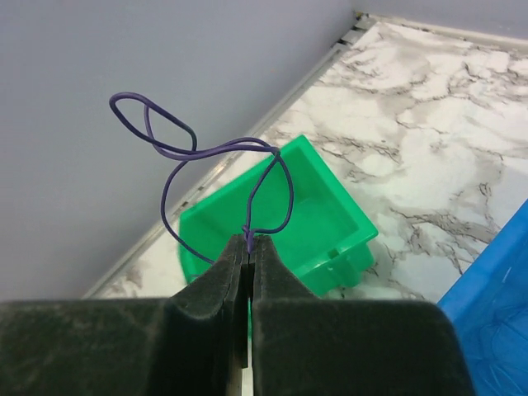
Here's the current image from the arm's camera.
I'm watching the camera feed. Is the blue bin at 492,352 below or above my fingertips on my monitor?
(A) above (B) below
(B) below

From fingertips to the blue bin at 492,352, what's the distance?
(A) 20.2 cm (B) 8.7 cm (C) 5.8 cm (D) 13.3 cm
(A) 20.2 cm

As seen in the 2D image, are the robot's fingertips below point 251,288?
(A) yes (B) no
(B) no

